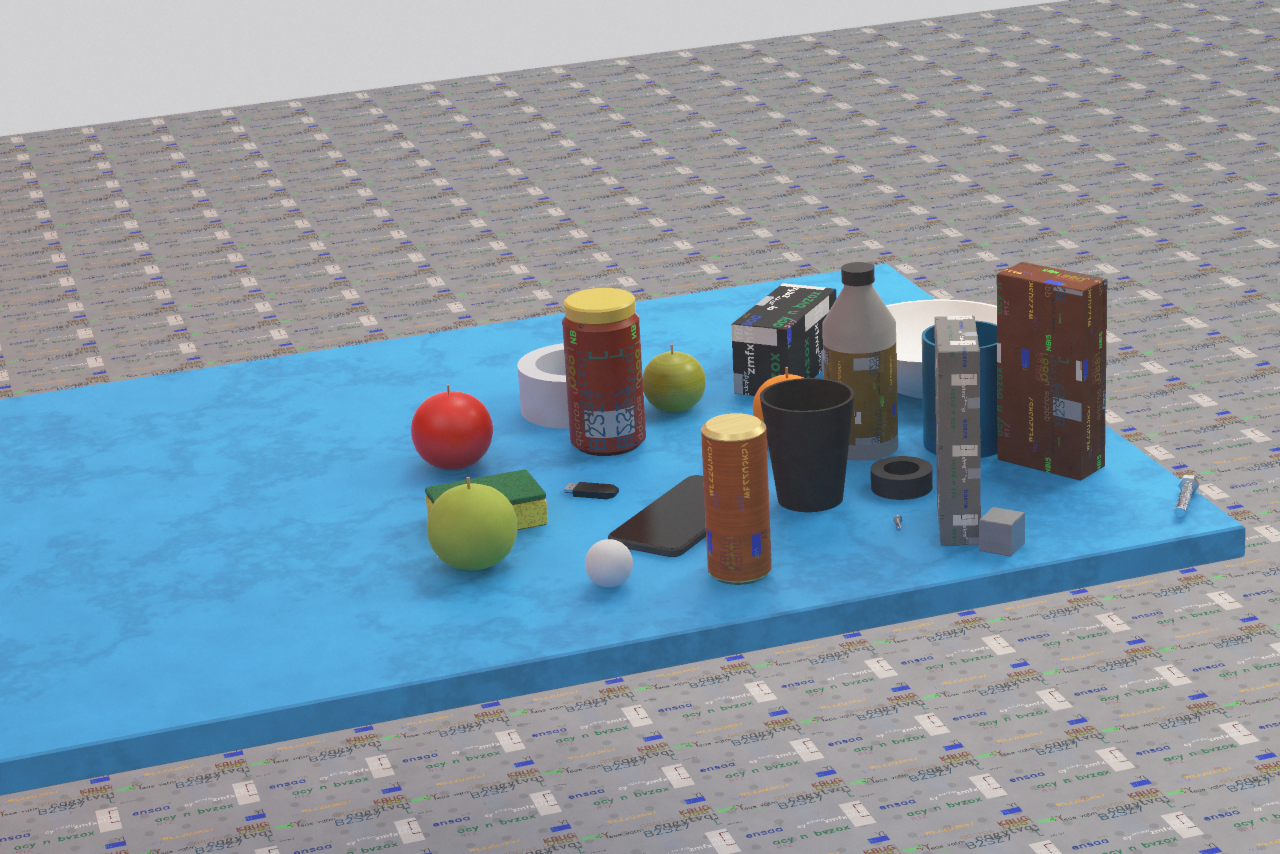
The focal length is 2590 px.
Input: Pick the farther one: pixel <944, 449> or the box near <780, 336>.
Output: The box near <780, 336> is the more distant one.
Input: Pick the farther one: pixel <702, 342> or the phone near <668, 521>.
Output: Pixel <702, 342> is the more distant one.
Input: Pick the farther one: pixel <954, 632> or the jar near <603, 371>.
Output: Pixel <954, 632> is the more distant one.
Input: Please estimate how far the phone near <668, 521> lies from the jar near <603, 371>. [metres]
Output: Estimated: 0.19 m.
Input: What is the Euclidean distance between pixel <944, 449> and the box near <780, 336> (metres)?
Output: It's about 0.38 m.
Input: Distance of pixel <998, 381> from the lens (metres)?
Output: Pixel <998, 381> sits about 2.32 m away.
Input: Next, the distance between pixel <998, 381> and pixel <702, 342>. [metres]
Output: Approximately 0.45 m.
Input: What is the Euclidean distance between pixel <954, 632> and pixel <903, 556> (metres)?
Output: Best guess: 1.46 m.
